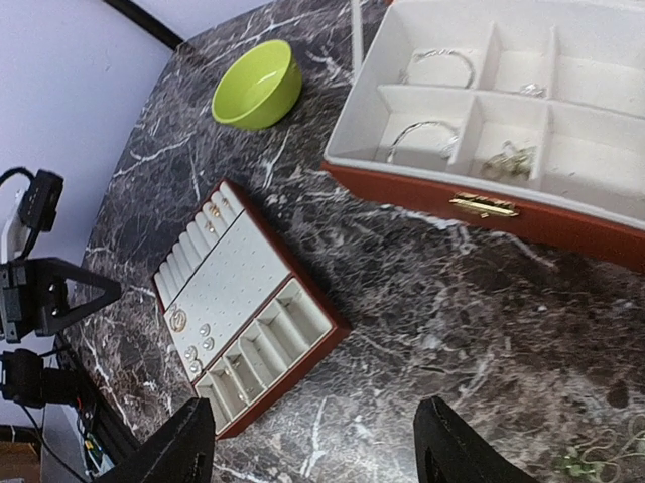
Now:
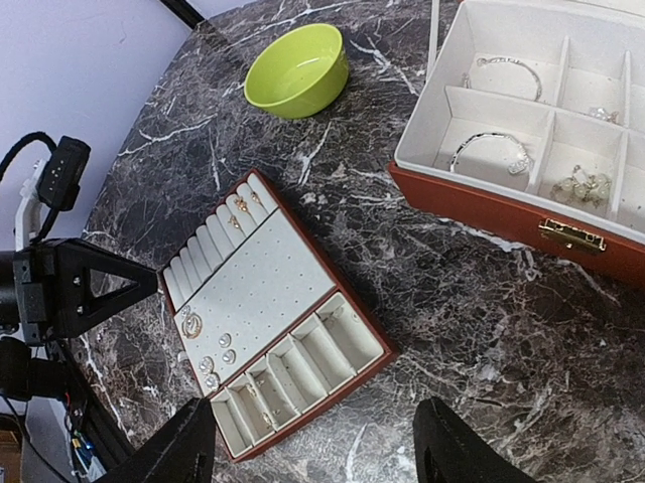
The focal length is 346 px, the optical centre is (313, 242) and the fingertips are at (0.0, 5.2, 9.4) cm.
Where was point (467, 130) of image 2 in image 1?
[404, 122]
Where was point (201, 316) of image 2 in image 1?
[185, 311]
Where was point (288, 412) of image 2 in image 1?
[259, 389]
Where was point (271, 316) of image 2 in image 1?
[240, 304]
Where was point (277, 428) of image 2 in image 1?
[250, 403]
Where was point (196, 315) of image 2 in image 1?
[182, 311]
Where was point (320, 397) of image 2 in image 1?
[282, 372]
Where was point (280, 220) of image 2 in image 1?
[245, 220]
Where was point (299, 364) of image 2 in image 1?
[267, 345]
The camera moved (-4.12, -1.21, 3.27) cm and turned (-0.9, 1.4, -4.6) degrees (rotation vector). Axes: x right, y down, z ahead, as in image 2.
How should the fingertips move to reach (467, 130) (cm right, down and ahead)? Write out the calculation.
Match in image 1: (404, 122)
Lens distortion: too large to triangulate
Depth ≈ 24.0 cm
Right of the camera ≈ 11.9 cm
Down from the camera ≈ -8.7 cm
From the fingertips = (right, down, depth) - fingertips = (11.9, -8.7, 24.0) - (0.0, 5.2, 9.4) = (11.9, -13.9, 14.6) cm
Between the fingers? no
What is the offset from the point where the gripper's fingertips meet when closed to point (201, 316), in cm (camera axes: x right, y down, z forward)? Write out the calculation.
Match in image 1: (185, 311)
Lens distortion: too large to triangulate
Depth ≈ 29.1 cm
Right of the camera ≈ -9.9 cm
Down from the camera ≈ 6.6 cm
From the fingertips = (right, down, depth) - fingertips = (-9.9, 6.6, 29.1) - (0.0, 5.2, 9.4) = (-9.9, 1.4, 19.7) cm
Between the fingers? no
